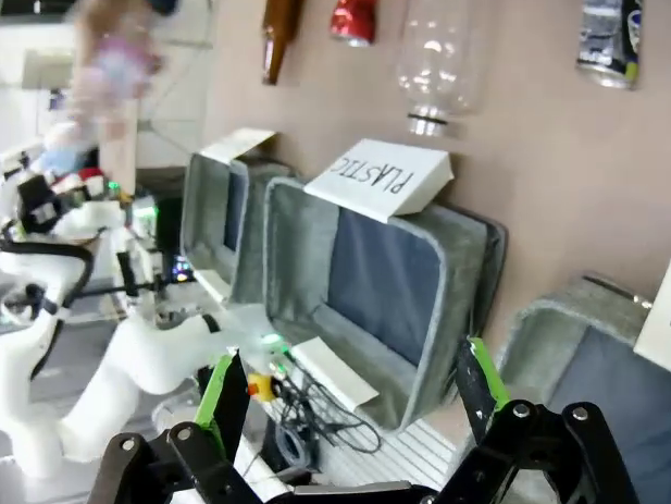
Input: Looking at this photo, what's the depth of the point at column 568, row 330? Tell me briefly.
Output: Around 0.301 metres.
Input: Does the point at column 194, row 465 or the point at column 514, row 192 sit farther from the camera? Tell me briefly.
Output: The point at column 514, row 192.
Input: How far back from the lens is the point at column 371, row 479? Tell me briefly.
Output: Its depth is about 0.773 metres.
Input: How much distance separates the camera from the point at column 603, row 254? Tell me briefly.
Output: Its depth is about 0.288 metres.
